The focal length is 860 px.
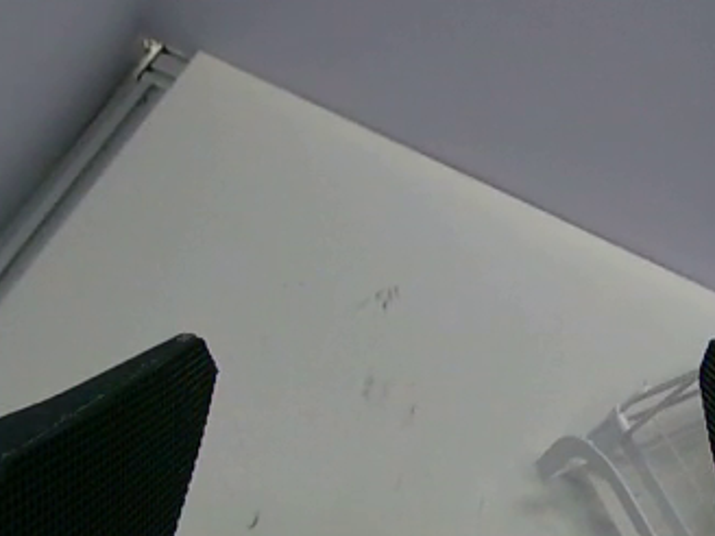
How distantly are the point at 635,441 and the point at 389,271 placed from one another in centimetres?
25.5

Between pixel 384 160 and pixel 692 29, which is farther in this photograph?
pixel 384 160

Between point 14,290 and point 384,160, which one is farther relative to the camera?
point 384,160

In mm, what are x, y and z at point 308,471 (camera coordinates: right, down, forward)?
(-33, 144, 617)

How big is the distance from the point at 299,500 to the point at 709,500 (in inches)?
13.67

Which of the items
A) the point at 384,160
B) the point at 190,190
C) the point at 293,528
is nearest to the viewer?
the point at 293,528

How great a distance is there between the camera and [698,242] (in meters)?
0.790

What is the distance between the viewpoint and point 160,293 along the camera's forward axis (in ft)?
2.188

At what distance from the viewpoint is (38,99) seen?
0.678 metres

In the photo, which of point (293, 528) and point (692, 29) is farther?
point (692, 29)

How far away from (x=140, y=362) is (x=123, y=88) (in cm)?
71.1

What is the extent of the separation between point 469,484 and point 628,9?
38.8 centimetres

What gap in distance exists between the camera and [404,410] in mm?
664

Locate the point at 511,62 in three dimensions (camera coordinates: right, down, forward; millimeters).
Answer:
(131, -176, 714)

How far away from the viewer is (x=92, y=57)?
0.735 m

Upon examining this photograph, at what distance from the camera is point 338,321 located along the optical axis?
693mm

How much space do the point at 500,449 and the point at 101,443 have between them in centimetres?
58.1

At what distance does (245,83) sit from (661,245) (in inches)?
16.83

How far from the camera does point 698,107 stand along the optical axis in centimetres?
68.2

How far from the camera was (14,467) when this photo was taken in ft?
0.317

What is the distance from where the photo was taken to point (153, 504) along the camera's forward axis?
13.2 cm

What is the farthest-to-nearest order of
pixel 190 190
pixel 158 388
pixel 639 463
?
pixel 190 190 → pixel 639 463 → pixel 158 388

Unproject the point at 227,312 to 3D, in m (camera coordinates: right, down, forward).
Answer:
(-0.096, 0.034, 0.673)
